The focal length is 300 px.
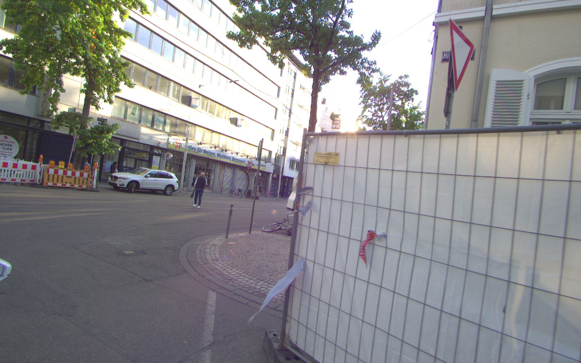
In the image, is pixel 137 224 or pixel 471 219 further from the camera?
pixel 137 224

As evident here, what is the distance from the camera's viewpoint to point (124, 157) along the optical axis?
2454 centimetres

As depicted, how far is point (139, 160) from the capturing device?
2576 cm

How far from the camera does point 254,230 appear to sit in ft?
34.9

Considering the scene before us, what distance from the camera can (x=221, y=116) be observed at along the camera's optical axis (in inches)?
1376

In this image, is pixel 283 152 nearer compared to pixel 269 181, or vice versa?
pixel 269 181

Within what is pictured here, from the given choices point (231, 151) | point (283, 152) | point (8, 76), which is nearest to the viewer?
point (8, 76)

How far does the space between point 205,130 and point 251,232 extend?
25.0m

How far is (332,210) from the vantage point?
2.44 meters

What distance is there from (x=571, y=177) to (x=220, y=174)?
35.3 m

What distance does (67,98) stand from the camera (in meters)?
20.2

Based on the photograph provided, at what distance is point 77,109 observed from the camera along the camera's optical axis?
2071 cm

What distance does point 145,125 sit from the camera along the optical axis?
2573 cm

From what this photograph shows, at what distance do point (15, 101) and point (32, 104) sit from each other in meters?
0.83

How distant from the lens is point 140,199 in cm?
1557

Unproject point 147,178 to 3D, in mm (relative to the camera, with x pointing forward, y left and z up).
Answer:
(20736, 10037, 745)

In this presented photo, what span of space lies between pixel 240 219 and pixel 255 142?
2780 centimetres

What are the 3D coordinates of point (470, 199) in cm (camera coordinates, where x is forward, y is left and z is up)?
(174, -104, -5)

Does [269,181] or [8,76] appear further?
[269,181]

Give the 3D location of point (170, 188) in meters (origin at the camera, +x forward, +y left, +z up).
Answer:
(22.57, 9.18, 0.07)

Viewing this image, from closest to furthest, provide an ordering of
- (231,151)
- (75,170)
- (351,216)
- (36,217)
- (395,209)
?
(395,209), (351,216), (36,217), (75,170), (231,151)

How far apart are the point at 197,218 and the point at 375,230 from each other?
10.2 meters

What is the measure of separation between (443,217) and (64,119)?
844 inches
